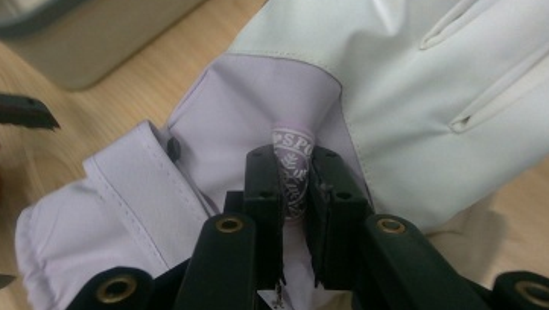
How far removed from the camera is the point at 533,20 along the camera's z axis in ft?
0.284

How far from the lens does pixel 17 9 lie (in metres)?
0.312

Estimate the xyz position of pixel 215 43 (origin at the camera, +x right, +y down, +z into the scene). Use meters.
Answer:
(-0.054, -0.102, 0.301)

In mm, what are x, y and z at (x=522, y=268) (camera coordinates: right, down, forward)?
(163, 75, 223)

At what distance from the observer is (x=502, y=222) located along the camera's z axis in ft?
0.772

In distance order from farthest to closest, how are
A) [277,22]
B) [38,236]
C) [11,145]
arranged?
[11,145] → [38,236] → [277,22]

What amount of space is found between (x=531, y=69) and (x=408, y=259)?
0.214 feet

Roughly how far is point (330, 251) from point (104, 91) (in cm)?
27.4

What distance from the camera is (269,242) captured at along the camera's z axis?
0.075m

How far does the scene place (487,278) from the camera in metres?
0.220

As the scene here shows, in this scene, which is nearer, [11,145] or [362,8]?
[362,8]

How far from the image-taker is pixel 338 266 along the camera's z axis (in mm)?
78

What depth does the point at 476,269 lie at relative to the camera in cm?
22.1

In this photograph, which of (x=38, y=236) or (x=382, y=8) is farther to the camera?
(x=38, y=236)

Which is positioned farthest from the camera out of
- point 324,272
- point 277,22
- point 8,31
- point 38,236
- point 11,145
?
point 11,145

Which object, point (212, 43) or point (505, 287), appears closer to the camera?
point (505, 287)

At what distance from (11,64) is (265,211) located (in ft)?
1.122

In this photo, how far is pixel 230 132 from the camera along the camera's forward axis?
112mm

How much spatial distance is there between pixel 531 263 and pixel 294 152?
0.735 ft

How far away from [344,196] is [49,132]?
281mm

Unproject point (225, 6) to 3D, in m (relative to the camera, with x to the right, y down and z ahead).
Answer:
(-0.047, -0.143, 0.318)

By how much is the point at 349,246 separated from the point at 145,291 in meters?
0.046

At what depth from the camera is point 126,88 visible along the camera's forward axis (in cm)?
28.3
